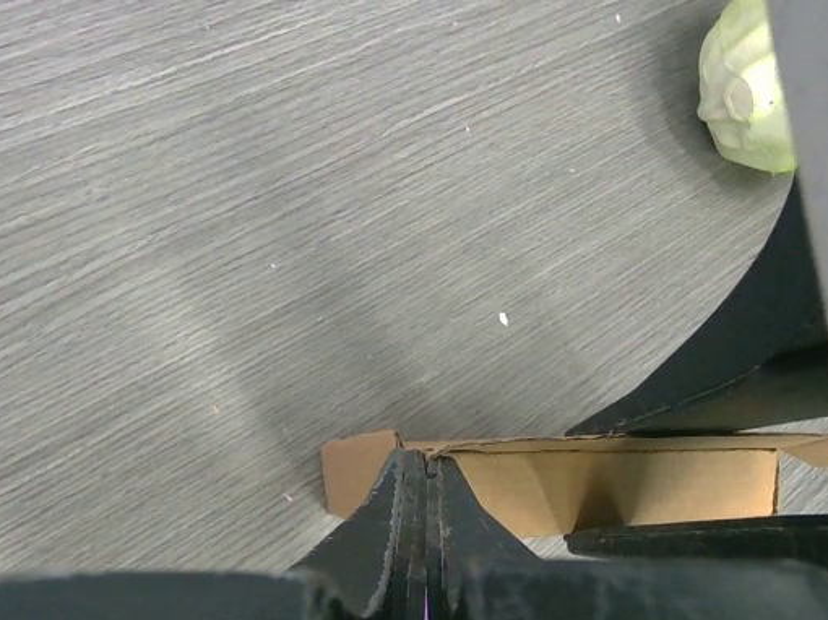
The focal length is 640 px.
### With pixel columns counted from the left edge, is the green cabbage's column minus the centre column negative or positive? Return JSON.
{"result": "positive"}

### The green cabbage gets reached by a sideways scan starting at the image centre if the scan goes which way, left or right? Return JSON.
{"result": "right"}

